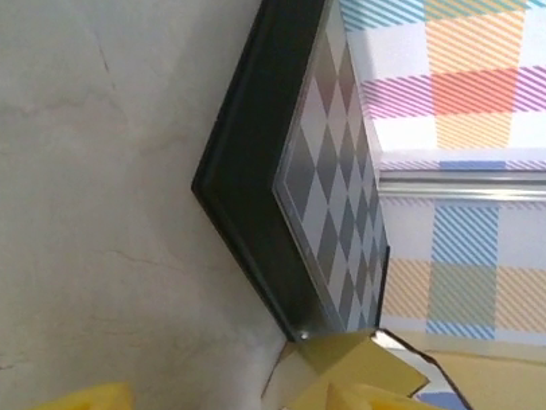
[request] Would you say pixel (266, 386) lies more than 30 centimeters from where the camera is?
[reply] Yes.
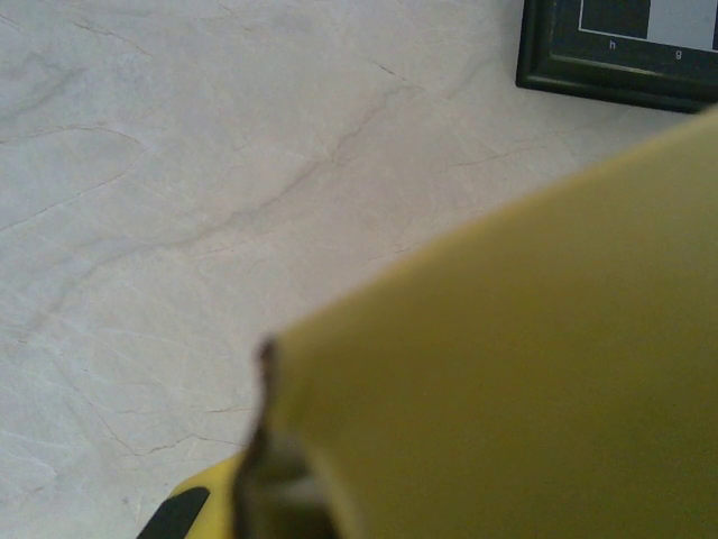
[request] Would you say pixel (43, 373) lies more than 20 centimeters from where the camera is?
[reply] Yes.
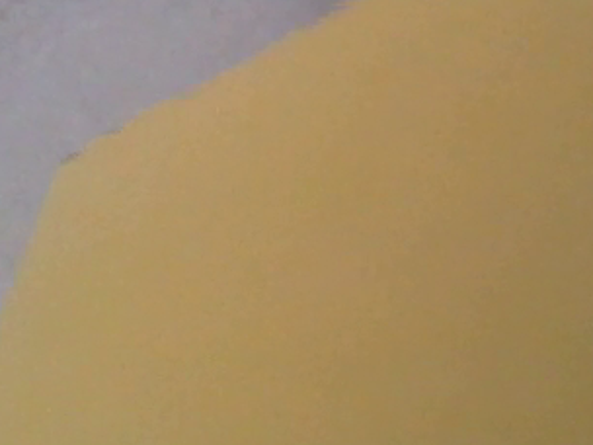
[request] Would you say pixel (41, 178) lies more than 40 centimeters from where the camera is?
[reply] No.
